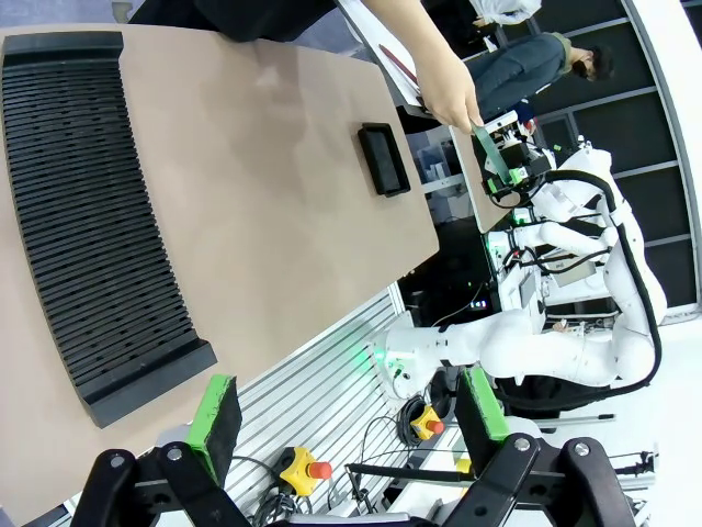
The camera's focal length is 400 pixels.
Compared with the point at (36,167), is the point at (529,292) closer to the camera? Nope
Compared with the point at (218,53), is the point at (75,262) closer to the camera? Yep
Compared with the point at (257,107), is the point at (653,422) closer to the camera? Nope
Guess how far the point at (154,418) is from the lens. About 0.435 m
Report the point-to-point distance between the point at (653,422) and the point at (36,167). About 4.434 m
